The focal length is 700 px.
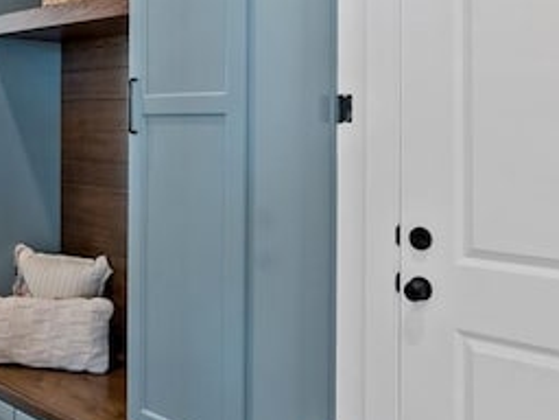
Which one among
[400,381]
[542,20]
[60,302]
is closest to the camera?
[542,20]

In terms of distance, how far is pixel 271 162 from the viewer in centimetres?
184

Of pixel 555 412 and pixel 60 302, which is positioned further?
pixel 60 302

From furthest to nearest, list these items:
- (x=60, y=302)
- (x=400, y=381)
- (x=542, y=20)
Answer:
(x=60, y=302) > (x=400, y=381) > (x=542, y=20)

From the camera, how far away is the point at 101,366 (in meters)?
2.51

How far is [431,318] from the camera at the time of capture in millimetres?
1983

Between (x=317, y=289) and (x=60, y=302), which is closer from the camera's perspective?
(x=317, y=289)

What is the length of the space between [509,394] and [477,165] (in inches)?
22.2

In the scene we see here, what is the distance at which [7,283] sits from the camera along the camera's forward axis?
2.75 m

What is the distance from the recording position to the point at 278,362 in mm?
1940

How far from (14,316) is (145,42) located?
115cm

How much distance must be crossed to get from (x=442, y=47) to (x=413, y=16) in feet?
0.37

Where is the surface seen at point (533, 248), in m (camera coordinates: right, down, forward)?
(0.60, 0.08, 1.82)

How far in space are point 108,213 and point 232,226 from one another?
42.6 inches

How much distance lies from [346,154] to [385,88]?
225 mm

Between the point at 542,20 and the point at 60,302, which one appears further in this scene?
the point at 60,302

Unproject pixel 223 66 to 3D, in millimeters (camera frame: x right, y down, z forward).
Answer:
(-146, -371, 1778)

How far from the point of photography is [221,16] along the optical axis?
1.76m

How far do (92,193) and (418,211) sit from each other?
4.56 feet

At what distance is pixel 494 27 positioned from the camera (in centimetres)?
178

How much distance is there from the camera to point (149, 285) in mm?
2026

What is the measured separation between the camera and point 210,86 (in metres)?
1.81

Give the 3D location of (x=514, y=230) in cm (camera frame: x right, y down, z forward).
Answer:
(56, 4, 184)
